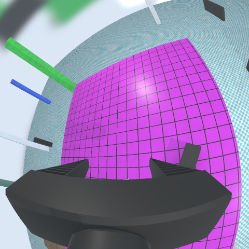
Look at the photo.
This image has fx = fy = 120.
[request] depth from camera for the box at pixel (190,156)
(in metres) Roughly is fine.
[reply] I'd estimate 0.26 metres.
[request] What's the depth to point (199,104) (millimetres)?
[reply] Roughly 329 millimetres from the viewpoint.
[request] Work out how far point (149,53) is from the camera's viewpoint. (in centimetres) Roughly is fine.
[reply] Its depth is about 53 centimetres.
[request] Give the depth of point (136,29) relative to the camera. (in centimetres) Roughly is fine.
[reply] Somewhere near 199 centimetres.
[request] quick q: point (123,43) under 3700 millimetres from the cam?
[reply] yes
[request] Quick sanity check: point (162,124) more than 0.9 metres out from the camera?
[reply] no
